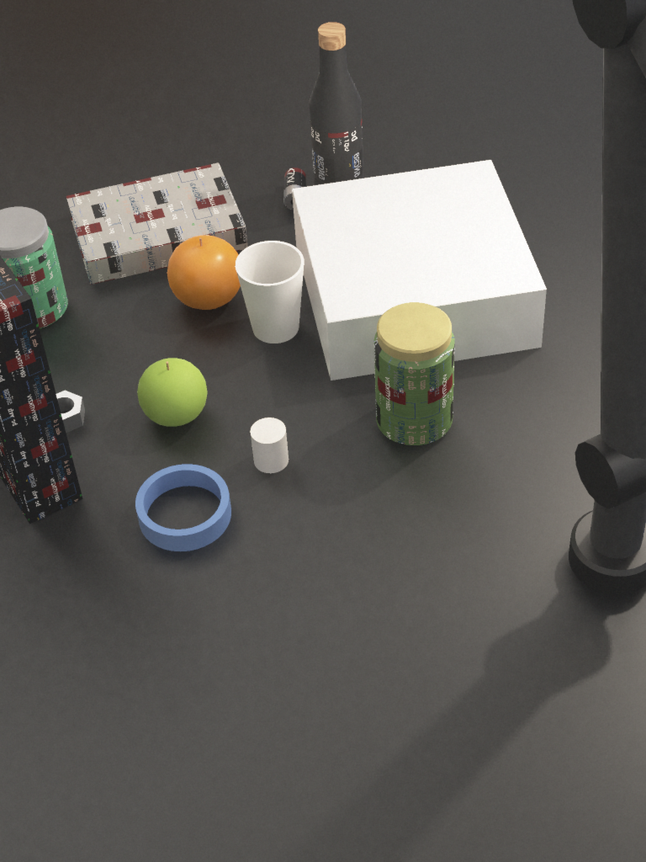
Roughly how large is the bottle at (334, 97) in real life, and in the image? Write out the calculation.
True size ≈ 18.9 cm
Edge pixels: (330, 22), (339, 181)
Size in the image = sqrt((339 - 330)^2 + (181 - 22)^2) = 159 px
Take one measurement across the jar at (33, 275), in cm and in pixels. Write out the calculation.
True size ≈ 13.4 cm
Edge pixels: (17, 207), (45, 326)
Size in the image = sqrt((45 - 17)^2 + (326 - 207)^2) = 122 px
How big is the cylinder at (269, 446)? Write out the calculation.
True size ≈ 5.5 cm
Edge pixels: (266, 417), (272, 472)
Size in the image = sqrt((272 - 266)^2 + (472 - 417)^2) = 55 px
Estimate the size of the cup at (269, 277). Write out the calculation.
True size ≈ 11.1 cm
Edge pixels: (269, 241), (269, 343)
Size in the image = 343 - 241 = 102 px
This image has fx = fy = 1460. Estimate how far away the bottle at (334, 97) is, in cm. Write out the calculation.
Distance = focal length * true size / size in the image = 1460 * 18.9 / 159 = 173.5 cm
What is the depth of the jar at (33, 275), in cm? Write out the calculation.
Distance = focal length * true size / size in the image = 1460 * 13.4 / 122 = 160.4 cm
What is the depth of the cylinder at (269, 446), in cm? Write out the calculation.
Distance = focal length * true size / size in the image = 1460 * 5.5 / 55 = 146.0 cm
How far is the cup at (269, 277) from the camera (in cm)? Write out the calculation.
Distance = focal length * true size / size in the image = 1460 * 11.1 / 102 = 158.9 cm
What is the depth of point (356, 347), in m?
1.532
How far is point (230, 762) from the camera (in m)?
1.251
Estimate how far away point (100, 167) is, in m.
1.841
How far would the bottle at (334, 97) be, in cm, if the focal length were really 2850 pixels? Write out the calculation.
Distance = focal length * true size / size in the image = 2850 * 18.9 / 159 = 338.8 cm
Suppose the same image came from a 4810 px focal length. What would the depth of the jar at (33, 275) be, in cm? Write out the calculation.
Distance = focal length * true size / size in the image = 4810 * 13.4 / 122 = 528.3 cm
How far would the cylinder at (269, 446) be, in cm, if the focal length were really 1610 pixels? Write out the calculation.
Distance = focal length * true size / size in the image = 1610 * 5.5 / 55 = 161.0 cm
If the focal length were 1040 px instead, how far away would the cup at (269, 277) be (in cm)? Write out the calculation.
Distance = focal length * true size / size in the image = 1040 * 11.1 / 102 = 113.2 cm
